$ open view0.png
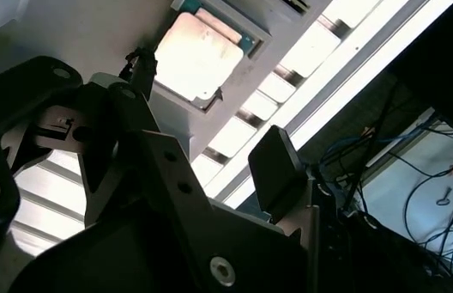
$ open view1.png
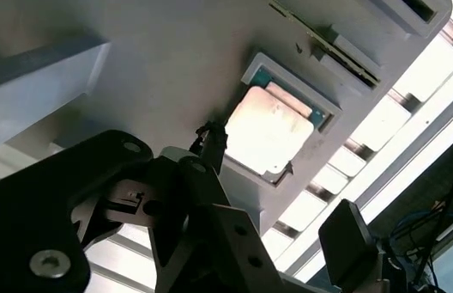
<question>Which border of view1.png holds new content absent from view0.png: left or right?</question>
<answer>left</answer>
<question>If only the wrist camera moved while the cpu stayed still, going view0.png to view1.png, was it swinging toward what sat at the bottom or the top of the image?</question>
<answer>the top</answer>
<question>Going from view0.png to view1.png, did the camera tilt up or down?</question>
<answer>up</answer>
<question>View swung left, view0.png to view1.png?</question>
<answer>yes</answer>
